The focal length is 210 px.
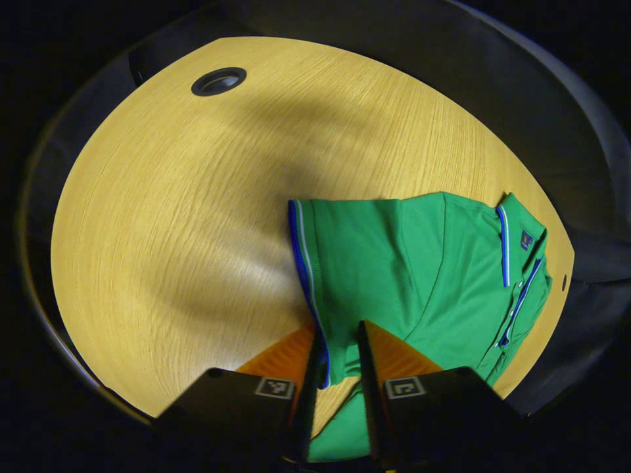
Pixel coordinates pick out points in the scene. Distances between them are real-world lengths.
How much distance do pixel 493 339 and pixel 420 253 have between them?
18.5 centimetres

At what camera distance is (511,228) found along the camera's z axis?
0.161m

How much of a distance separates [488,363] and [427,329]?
16.5 cm

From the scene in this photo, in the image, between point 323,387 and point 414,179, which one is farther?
point 414,179

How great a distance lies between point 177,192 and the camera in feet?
0.387

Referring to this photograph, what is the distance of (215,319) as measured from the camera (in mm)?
117

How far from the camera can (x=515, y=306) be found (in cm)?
15.9

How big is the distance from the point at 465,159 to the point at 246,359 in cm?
28.1

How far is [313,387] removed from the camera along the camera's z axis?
0.070 m

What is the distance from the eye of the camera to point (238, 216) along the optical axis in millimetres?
125

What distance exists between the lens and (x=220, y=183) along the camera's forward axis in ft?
0.406

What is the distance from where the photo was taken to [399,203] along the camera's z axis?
142mm

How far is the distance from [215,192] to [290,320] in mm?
105

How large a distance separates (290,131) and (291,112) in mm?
22

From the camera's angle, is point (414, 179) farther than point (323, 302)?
Yes

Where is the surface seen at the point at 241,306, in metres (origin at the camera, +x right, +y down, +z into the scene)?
(-0.048, 0.049, 0.121)

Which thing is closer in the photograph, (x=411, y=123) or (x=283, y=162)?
(x=283, y=162)

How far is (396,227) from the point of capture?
13.9 centimetres

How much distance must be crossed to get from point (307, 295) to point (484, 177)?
0.734ft

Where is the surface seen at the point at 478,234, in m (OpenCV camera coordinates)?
(0.151, -0.003, 0.153)

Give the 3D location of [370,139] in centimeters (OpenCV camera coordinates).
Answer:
(4.0, -8.7, 14.4)
